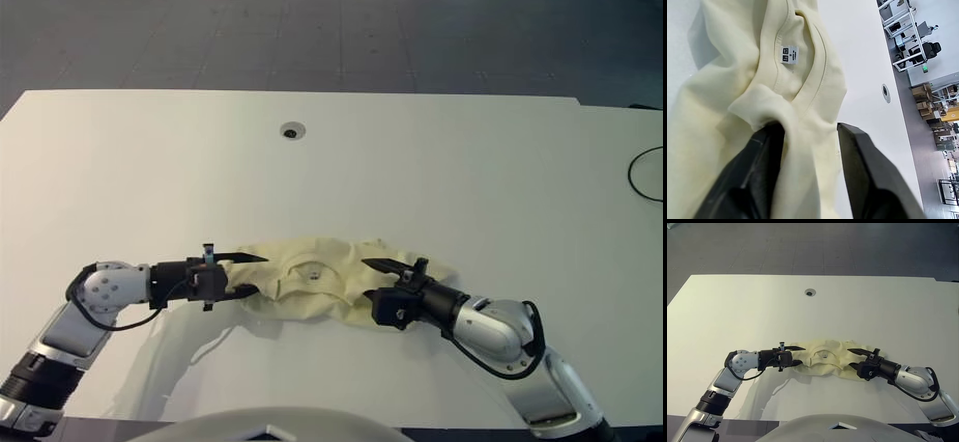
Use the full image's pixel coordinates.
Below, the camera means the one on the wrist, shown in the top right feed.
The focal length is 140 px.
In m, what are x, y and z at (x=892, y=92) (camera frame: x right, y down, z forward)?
(0.256, -0.078, 0.445)

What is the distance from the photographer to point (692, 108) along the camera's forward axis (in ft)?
0.256

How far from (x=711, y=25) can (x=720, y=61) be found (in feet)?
0.073

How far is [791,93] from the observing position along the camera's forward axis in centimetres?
12.9

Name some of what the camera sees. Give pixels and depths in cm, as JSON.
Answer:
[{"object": "neck label", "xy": [788, 54], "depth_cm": 12.8}]

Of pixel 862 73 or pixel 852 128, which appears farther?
pixel 862 73

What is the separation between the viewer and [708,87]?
82 millimetres

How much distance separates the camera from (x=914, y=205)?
1.84 inches

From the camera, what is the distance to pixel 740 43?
97 millimetres

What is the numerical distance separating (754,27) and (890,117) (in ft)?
1.234

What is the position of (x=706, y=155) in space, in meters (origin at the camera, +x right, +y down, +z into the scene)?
(-0.061, 0.022, 0.080)

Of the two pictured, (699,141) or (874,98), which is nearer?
(699,141)

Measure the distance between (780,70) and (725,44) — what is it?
4.1cm

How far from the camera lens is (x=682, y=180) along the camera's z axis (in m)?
0.071

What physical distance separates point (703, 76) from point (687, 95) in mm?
14

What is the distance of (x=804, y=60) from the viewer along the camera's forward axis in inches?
5.45

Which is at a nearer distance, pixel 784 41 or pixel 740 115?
pixel 740 115

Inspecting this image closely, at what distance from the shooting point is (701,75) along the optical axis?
3.19 inches
